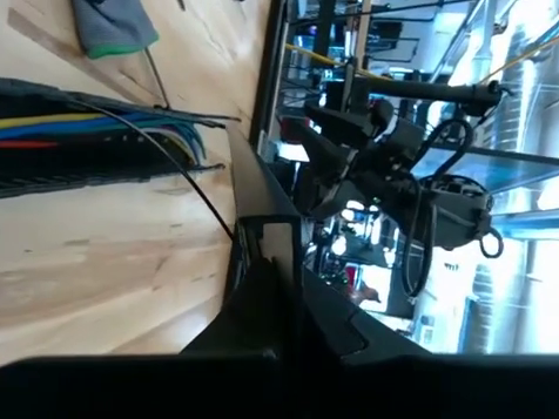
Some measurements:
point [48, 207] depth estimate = 23.7 cm.
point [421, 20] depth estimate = 437.6 cm.
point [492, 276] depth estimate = 401.5 cm.
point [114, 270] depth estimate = 32.5 cm.
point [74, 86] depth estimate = 24.3 cm.
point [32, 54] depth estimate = 20.6 cm.
